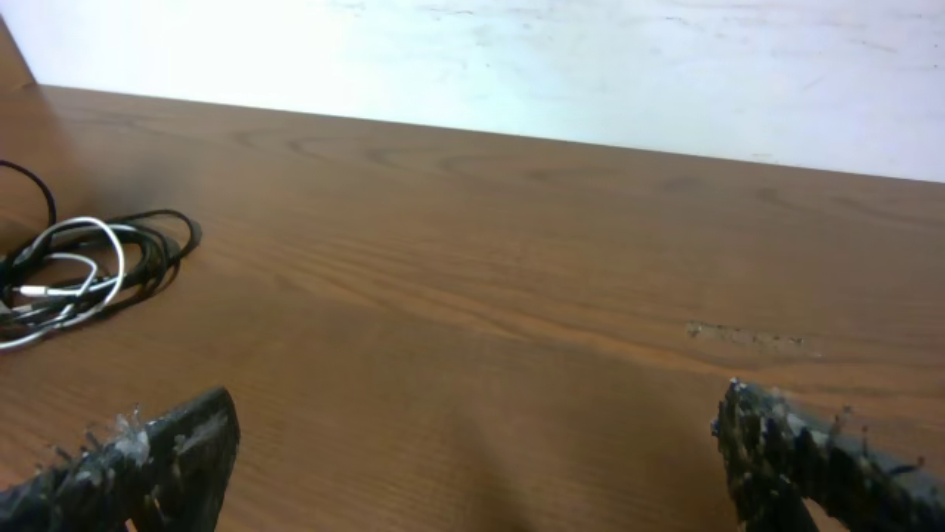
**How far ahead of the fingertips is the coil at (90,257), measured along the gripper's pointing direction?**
Roughly 29.0 cm.

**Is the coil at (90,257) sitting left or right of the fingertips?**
Left, I think.

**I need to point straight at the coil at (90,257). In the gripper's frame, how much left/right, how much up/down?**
It's 31.9 cm left and 8.9 cm down in the gripper's frame.

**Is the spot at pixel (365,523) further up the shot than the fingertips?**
No.

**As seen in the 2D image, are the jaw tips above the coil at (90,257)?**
No.

